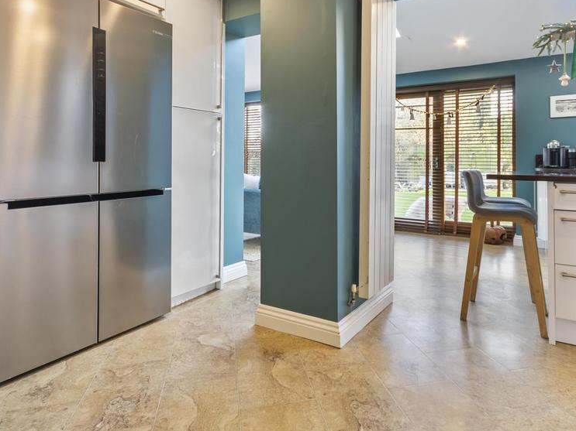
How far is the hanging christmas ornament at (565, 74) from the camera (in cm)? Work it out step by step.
Edges: (565, 40), (564, 86)
Real span ≈ 33.9 cm
Span in pixels = √((565 - 564)² + (86 - 40)²) = 46 px
Focal length ≈ 370 px
Distance = focal length × real span / span in pixels = 370 × 33.9 / 46 = 272.7 cm
